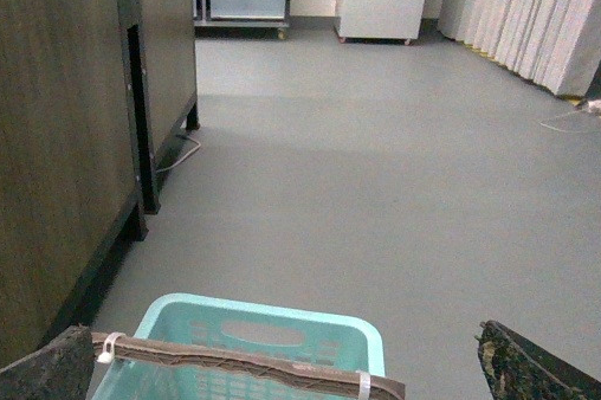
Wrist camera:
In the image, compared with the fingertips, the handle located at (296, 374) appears lower.
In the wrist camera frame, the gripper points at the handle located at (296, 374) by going down.
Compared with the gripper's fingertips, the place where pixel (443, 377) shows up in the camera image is lower.
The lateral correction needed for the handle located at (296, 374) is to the right.
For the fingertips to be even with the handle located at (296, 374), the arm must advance 7.2 inches.
